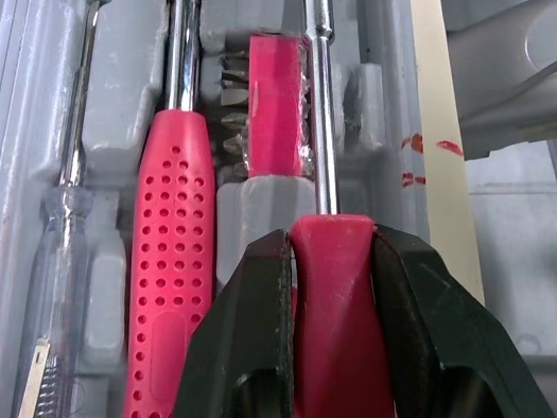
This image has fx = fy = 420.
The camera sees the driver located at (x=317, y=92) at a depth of 11.0 centimetres.
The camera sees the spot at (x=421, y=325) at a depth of 6.4 centimetres.
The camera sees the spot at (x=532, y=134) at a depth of 27.2 centimetres.
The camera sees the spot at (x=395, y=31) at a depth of 13.4 centimetres.
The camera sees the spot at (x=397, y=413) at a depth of 7.7 centimetres.
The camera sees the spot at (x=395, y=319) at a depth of 7.5 centimetres.
